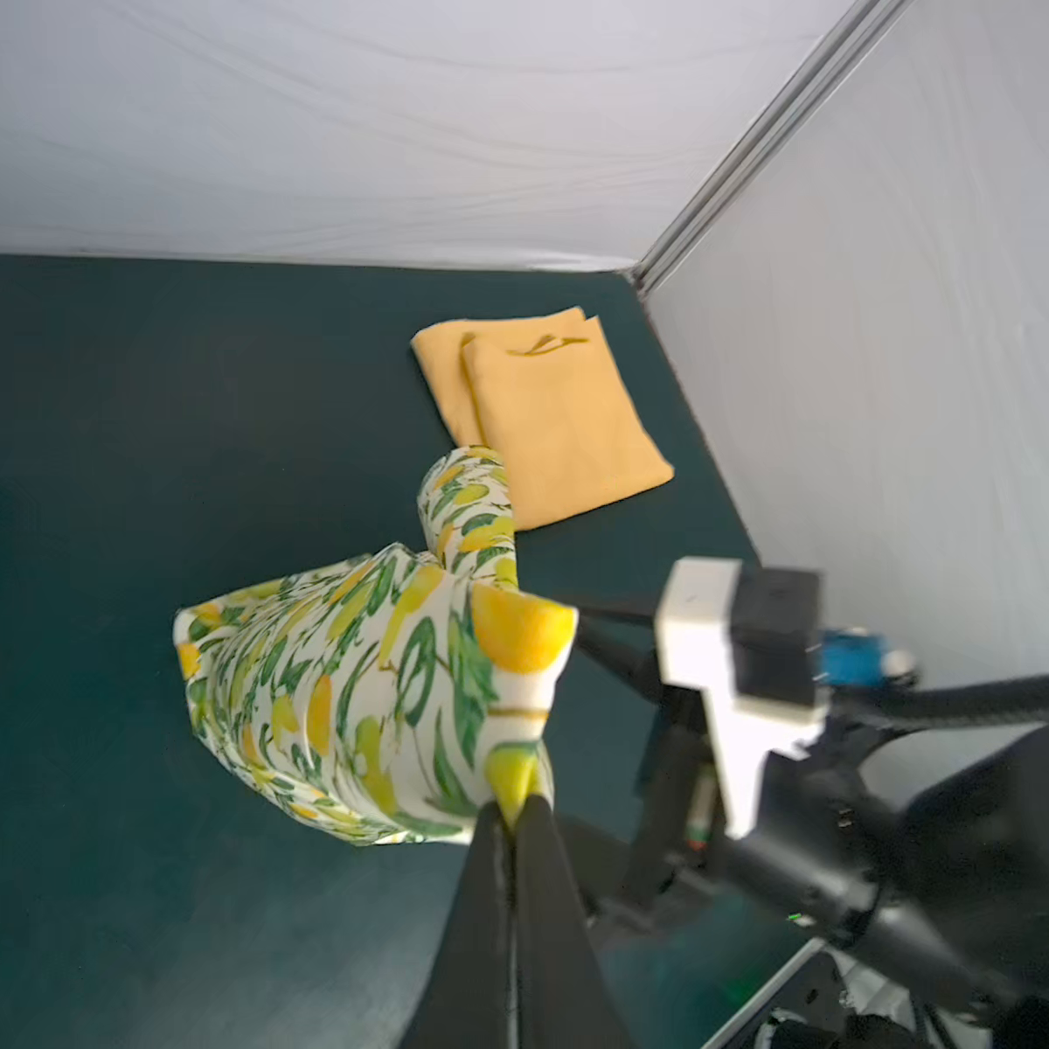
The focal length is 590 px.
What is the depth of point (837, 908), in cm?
20.5
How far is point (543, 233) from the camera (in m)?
0.663
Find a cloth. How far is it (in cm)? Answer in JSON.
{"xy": [555, 409], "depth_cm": 60.5}
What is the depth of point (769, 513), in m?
0.708
